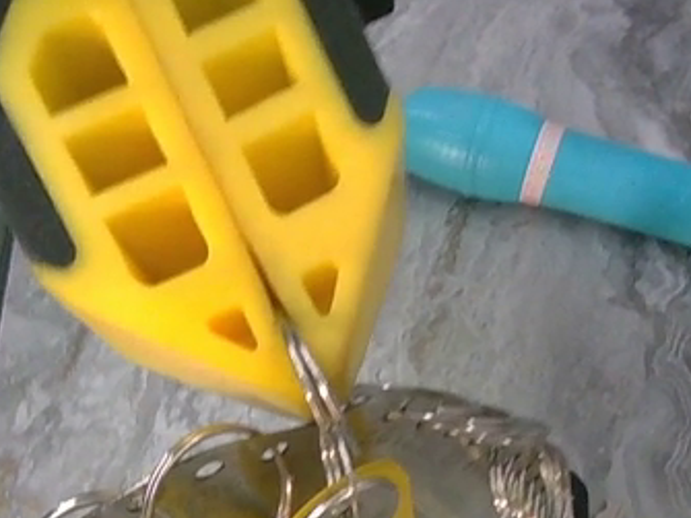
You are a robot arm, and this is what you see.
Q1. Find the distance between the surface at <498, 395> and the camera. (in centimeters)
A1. 30.2 cm.

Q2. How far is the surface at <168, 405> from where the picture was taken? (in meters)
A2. 0.301 m.

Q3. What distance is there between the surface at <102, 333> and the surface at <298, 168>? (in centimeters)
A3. 3.4 cm.

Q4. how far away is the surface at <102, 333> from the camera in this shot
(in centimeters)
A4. 10.5 cm.

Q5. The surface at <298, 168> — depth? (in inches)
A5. 4.3 in.

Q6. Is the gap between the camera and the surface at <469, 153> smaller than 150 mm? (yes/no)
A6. No.

